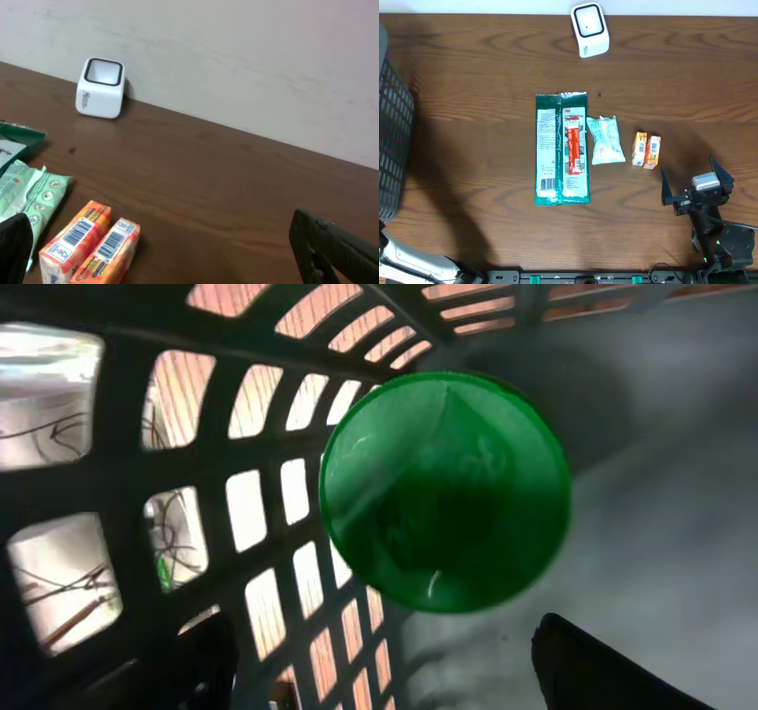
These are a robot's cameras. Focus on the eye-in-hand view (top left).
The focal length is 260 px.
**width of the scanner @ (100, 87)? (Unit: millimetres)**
86 millimetres

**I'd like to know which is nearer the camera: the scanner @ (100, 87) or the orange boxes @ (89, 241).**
the orange boxes

